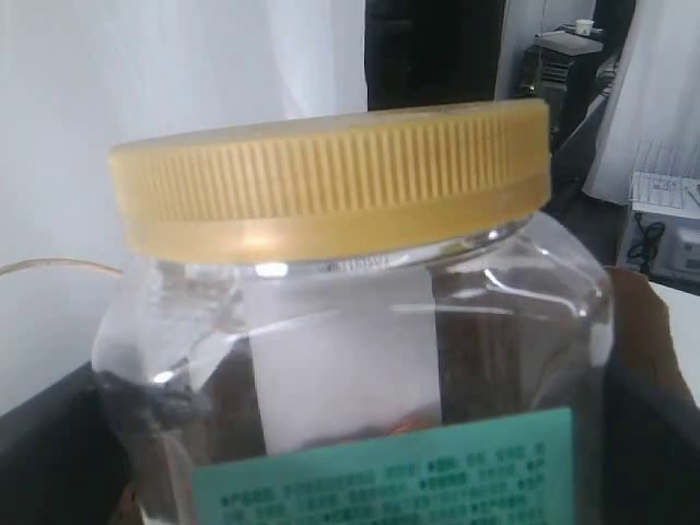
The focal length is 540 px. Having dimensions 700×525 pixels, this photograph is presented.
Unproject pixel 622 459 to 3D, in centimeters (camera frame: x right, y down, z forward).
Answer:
(4.9, 3.9, 9.7)

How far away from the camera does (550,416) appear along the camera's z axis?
8.5cm

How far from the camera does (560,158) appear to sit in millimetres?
2390

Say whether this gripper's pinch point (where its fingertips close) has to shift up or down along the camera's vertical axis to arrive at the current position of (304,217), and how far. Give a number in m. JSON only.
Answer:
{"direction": "up", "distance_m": 0.035}

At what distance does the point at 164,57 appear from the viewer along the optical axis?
21.64 inches

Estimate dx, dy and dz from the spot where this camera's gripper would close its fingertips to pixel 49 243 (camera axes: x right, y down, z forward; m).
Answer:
(-0.283, -0.027, 0.391)

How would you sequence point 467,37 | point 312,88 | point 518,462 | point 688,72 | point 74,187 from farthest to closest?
point 467,37
point 688,72
point 312,88
point 74,187
point 518,462

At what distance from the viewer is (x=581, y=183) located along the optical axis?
2221 millimetres

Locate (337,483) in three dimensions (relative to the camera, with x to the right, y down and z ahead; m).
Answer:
(-0.002, 0.037, 0.082)

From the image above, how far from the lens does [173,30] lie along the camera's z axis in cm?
54.9

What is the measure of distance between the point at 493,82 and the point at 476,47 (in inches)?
6.04

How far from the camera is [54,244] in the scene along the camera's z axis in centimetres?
51.5

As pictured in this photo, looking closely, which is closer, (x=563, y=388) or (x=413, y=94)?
(x=563, y=388)

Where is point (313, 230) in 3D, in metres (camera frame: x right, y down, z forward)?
(-0.005, -0.001, 0.082)

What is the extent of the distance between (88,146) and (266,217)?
0.498 metres

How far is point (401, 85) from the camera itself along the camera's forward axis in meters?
2.442

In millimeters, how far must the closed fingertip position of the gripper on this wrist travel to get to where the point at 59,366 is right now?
537

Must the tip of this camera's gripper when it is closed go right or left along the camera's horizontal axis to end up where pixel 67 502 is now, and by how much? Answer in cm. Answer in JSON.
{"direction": "left", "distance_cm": 4.8}

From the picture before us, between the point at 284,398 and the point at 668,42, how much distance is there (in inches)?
83.14

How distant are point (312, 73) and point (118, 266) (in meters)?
0.344

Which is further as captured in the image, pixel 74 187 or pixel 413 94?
pixel 413 94

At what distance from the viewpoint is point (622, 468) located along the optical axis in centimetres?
9.7

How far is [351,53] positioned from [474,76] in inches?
62.54

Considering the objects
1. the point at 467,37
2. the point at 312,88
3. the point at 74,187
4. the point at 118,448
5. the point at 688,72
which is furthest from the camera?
the point at 467,37

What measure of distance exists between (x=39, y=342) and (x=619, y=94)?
200.3 centimetres

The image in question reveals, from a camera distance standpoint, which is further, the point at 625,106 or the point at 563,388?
the point at 625,106

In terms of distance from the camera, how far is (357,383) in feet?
0.270
